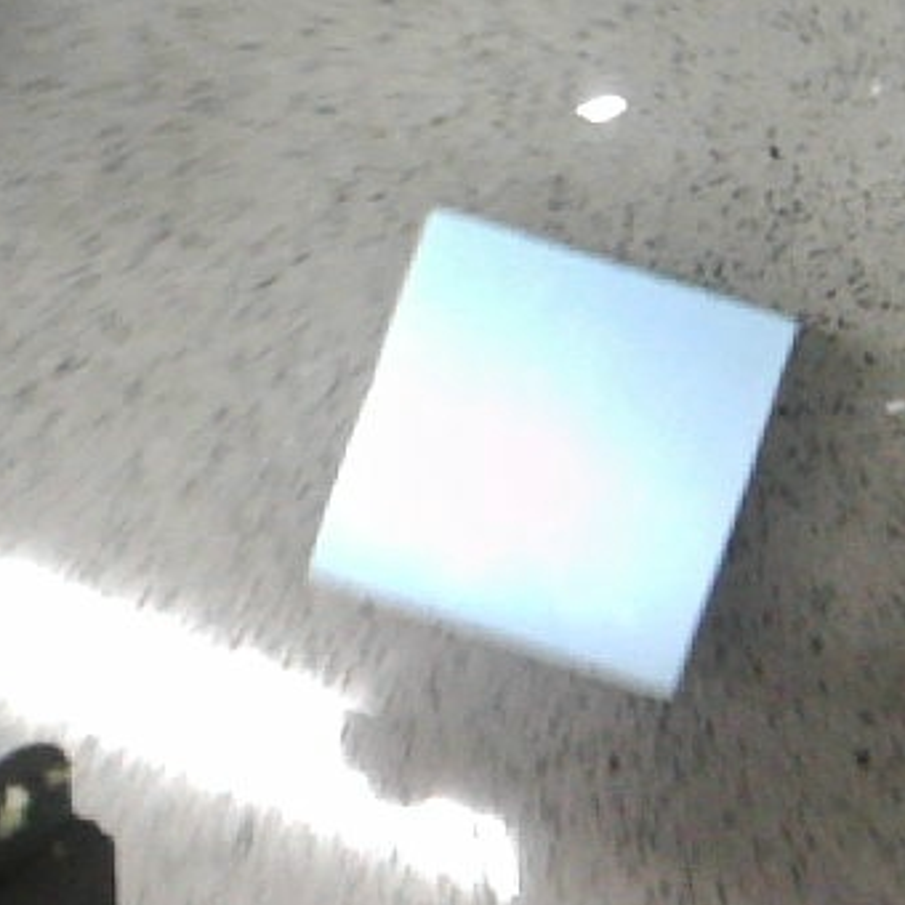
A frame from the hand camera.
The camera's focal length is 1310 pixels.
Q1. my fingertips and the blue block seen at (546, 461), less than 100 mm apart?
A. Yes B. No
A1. A

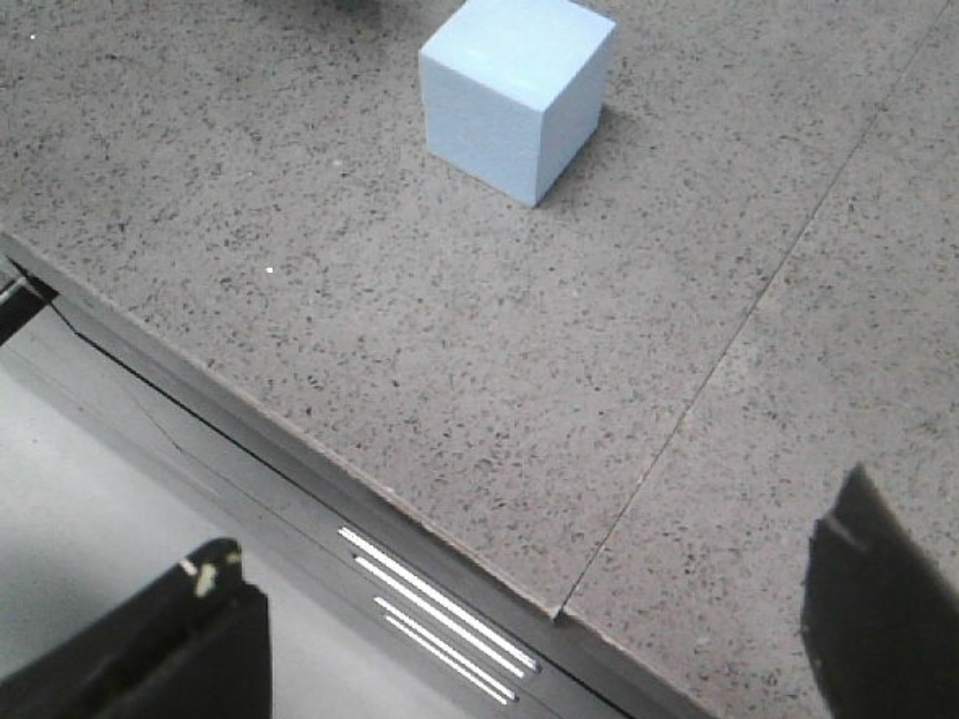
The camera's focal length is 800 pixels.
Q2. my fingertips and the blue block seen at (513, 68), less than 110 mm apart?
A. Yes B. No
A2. B

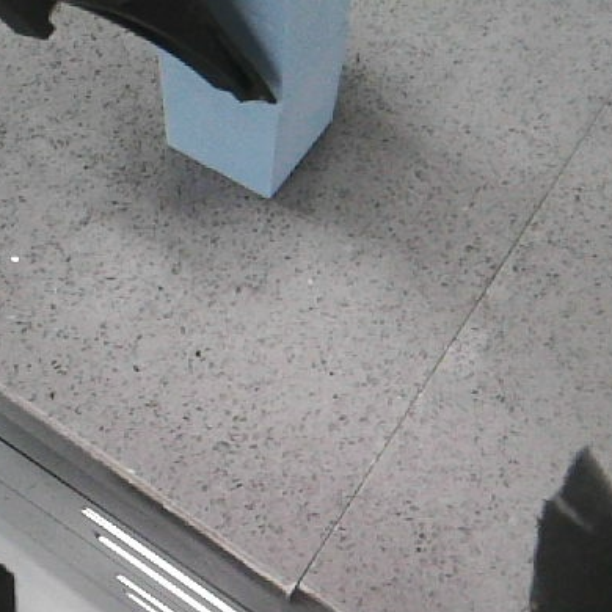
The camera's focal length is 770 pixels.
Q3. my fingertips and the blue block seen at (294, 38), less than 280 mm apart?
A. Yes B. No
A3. A

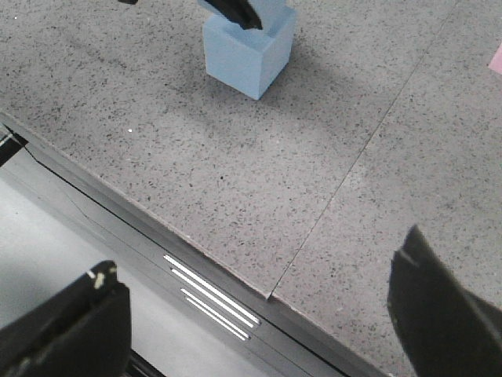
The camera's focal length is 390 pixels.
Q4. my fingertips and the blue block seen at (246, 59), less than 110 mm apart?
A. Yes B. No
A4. B

